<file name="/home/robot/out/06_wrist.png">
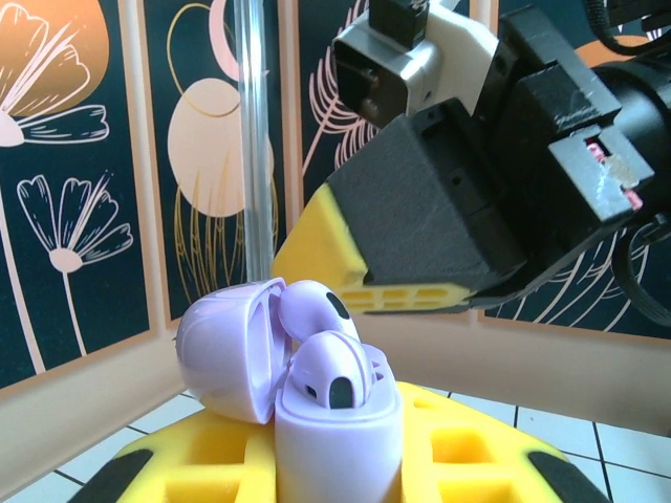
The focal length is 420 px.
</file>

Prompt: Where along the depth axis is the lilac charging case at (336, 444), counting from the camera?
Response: Its depth is about 2.2 in.

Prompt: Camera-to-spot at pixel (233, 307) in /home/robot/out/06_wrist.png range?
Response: Estimated at 2.7 in.

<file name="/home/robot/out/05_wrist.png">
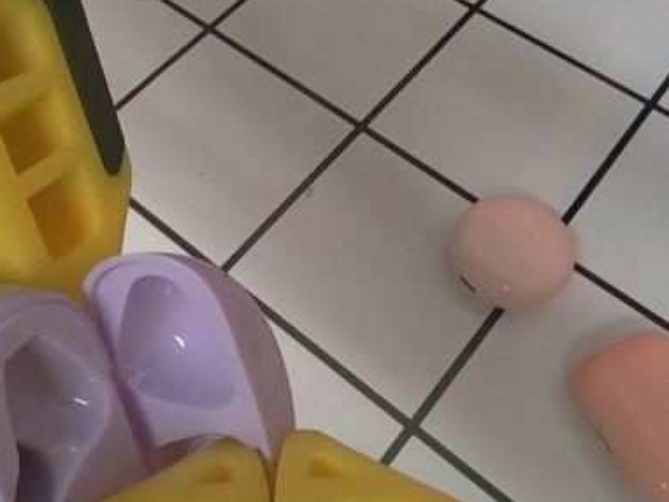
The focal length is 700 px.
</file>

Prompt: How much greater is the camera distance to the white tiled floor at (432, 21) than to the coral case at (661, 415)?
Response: 4.1 in, approximately.

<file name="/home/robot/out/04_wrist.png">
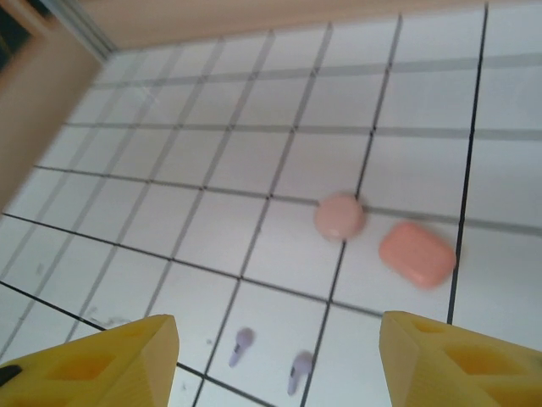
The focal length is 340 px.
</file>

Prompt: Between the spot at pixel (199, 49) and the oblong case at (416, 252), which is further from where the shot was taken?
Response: the spot at pixel (199, 49)

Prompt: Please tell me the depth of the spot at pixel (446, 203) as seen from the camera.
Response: 12.4 in.

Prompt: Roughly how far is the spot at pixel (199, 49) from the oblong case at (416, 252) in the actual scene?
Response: About 20.7 in, straight-line.

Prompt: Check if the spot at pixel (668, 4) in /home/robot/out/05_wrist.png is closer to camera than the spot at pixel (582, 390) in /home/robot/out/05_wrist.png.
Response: Nope

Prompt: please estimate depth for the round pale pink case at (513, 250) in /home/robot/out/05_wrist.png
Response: It's about 11.3 in away.

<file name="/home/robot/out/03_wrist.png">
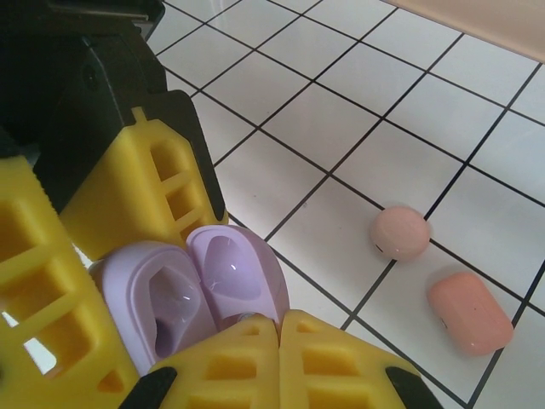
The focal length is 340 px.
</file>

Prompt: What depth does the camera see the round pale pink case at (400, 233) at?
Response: It's about 11.3 in away.

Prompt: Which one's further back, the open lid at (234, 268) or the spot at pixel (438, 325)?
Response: The spot at pixel (438, 325) is the farther one.

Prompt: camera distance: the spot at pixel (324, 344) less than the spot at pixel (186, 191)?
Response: Yep

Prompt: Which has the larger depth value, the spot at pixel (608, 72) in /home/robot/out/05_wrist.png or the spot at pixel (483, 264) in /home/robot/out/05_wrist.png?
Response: The farther one is the spot at pixel (608, 72) in /home/robot/out/05_wrist.png.

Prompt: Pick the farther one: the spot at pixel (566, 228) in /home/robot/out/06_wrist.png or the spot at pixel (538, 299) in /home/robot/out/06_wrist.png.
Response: The spot at pixel (538, 299) in /home/robot/out/06_wrist.png is deeper.

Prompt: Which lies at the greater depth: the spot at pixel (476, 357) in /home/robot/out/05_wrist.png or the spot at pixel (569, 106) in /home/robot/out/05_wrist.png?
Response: My answer is the spot at pixel (569, 106) in /home/robot/out/05_wrist.png.

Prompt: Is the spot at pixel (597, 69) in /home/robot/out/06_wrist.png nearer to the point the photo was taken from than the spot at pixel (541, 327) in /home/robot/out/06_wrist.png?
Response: Yep

